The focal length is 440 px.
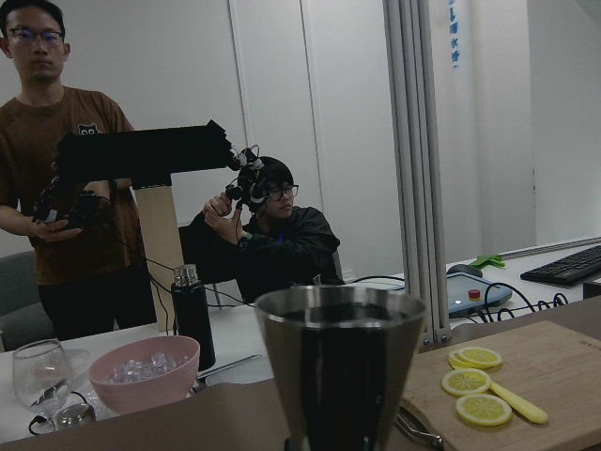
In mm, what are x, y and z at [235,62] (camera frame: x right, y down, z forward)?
(-391, -985, 2599)

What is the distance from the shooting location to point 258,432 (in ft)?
1.756

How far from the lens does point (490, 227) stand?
8.789 feet

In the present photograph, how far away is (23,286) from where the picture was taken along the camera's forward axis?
2.086m

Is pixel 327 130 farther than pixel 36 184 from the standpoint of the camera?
Yes

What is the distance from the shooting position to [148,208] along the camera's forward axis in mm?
1176

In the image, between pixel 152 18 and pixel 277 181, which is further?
pixel 152 18

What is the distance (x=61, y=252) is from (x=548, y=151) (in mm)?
2391

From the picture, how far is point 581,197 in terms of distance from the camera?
2463 millimetres

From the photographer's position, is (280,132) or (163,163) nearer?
(163,163)

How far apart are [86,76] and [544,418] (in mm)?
2588

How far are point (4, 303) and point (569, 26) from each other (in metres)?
3.182

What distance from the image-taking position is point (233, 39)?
101.67 inches

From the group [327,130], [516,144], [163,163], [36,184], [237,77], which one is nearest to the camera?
[163,163]

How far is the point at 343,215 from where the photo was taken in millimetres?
2864

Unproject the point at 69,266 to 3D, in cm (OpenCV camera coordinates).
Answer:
(-77.2, 12.8, 145.2)

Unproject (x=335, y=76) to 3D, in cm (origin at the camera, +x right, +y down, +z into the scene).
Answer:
(22.1, -96.2, 277.3)

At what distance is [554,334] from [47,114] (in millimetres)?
1502

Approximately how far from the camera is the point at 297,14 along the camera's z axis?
2670mm

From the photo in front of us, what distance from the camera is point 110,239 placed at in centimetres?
148.8

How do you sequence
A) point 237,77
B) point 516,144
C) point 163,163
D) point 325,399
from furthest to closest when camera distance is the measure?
point 237,77
point 516,144
point 163,163
point 325,399

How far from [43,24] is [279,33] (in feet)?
5.267

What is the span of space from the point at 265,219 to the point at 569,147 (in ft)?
5.964
